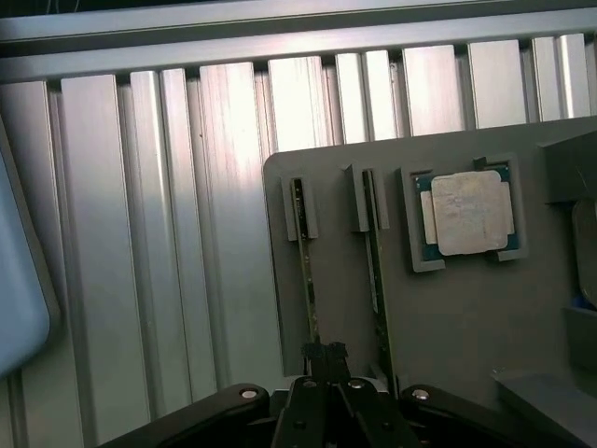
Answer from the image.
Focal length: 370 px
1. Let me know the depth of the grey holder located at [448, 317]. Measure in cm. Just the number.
20.8
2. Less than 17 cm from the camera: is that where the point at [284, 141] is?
no
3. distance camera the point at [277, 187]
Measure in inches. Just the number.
8.3
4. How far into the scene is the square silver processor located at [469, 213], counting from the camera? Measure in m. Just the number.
0.196
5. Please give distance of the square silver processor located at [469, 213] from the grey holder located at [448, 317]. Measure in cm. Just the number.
6.1
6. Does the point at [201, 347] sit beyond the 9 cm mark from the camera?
yes
